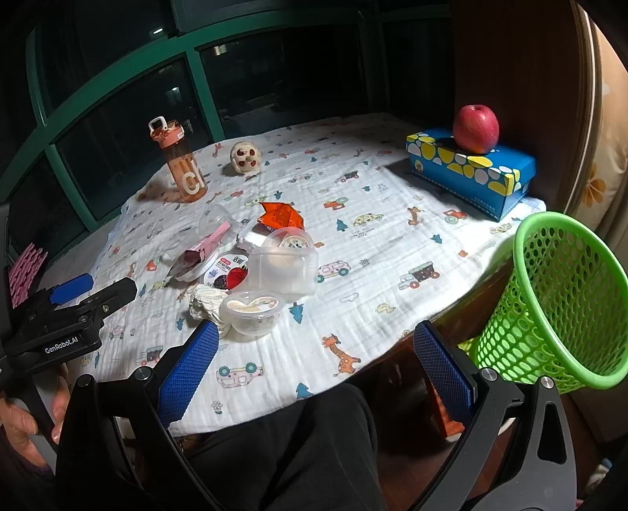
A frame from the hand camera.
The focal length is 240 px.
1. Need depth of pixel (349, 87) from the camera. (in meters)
0.745 m
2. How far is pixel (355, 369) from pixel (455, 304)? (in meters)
0.136 m
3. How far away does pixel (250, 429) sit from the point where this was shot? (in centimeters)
27.1 cm
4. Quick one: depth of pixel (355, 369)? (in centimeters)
21.3 cm
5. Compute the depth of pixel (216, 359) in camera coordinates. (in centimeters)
24.4 cm
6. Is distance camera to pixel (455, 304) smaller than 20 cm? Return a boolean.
false
